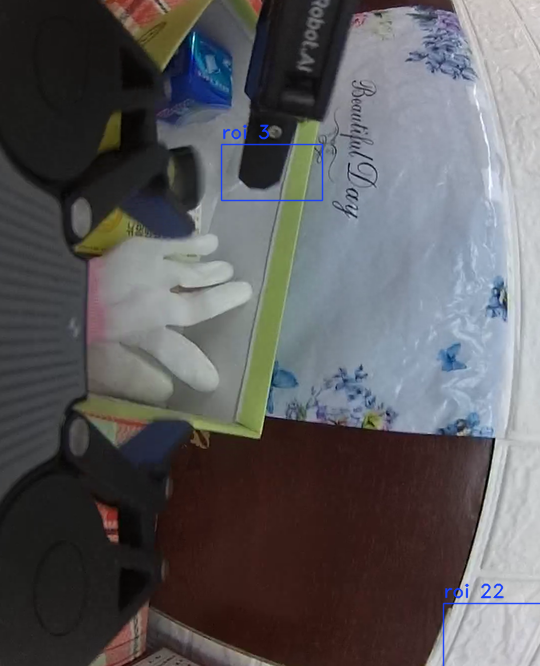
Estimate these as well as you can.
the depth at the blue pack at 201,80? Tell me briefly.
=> 0.21 meters or so.
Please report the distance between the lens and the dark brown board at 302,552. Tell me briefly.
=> The dark brown board at 302,552 sits about 0.23 meters away.
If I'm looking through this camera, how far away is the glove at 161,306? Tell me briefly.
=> Maybe 0.23 meters.
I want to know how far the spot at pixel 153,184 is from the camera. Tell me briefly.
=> 0.09 meters from the camera.
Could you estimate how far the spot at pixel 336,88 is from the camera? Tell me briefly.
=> I'd say 0.32 meters.
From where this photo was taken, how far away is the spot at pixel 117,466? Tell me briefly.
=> 0.07 meters from the camera.
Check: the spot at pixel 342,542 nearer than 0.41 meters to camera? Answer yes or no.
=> Yes.
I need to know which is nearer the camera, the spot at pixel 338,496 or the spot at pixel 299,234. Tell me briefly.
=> The spot at pixel 338,496 is closer to the camera.
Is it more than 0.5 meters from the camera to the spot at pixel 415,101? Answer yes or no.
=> No.
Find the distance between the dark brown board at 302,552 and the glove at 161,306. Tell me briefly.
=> I'd say 0.19 meters.
